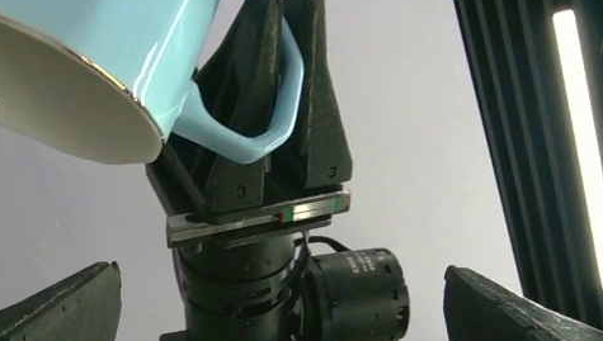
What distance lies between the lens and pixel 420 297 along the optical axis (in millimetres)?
725

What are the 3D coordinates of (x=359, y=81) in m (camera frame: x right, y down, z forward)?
(0.071, -0.107, 0.680)

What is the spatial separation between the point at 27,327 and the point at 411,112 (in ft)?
2.10

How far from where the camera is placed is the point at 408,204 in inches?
28.05

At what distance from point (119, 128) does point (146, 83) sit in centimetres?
2.8

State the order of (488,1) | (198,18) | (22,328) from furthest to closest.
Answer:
(488,1) → (198,18) → (22,328)

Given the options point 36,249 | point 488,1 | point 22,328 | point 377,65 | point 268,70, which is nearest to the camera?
point 22,328

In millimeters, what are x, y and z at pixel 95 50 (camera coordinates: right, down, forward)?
(-49, -29, 132)

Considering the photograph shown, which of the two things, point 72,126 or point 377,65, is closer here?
point 72,126

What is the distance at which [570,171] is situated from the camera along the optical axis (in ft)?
7.77

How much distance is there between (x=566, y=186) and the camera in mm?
2420

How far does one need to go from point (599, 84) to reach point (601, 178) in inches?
15.15

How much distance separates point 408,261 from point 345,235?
96 mm

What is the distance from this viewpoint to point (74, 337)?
0.376 ft

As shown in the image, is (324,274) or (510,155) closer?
(324,274)

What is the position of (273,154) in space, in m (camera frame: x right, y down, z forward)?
(-0.011, -0.006, 0.223)

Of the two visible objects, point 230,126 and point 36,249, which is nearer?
point 230,126

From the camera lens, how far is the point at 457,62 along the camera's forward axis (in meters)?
0.71

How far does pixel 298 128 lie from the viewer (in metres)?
0.21

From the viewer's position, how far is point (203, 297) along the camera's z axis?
26.3 centimetres

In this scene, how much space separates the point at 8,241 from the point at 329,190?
0.52 m

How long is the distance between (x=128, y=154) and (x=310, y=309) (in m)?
0.15

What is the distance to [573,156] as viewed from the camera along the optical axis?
2315 mm
